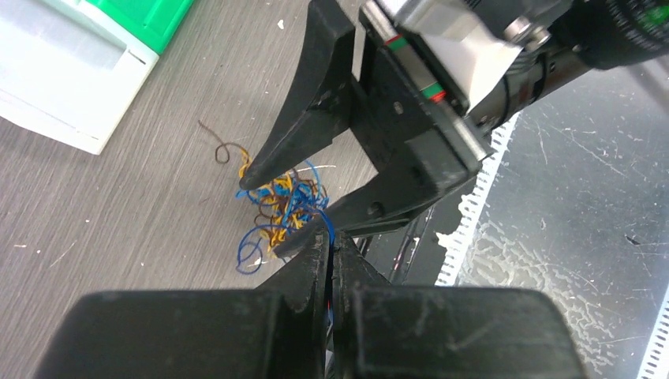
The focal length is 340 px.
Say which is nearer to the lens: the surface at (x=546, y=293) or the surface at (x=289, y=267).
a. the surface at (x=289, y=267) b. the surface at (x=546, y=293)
a
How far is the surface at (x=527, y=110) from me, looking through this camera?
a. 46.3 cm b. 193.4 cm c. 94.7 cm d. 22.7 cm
a
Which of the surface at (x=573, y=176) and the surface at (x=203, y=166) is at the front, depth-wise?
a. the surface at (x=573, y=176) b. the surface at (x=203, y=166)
b
